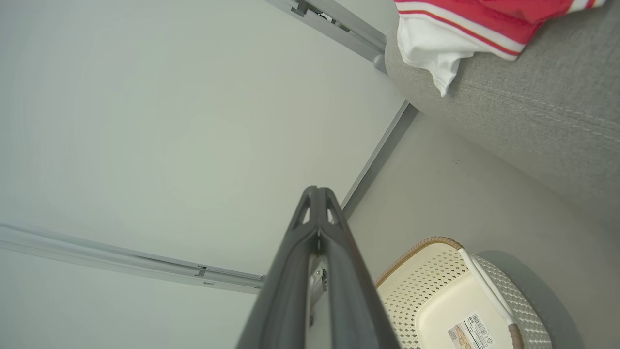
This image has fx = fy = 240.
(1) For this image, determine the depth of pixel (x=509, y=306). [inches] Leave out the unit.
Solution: 11.7
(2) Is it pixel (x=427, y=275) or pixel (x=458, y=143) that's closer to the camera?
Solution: pixel (x=427, y=275)
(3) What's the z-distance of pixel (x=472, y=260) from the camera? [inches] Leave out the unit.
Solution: 13.3
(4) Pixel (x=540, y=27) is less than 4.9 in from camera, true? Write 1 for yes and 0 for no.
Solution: 0
